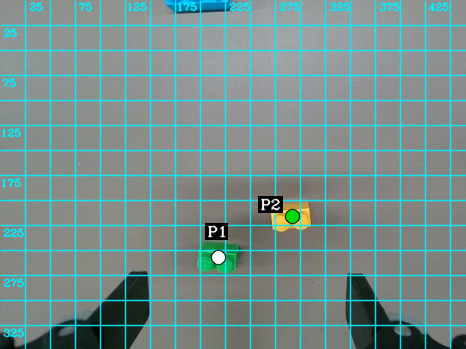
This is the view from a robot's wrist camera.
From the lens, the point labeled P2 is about 0.538 m away.
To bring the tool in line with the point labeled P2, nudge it right.
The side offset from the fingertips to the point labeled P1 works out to 0.072 m left.
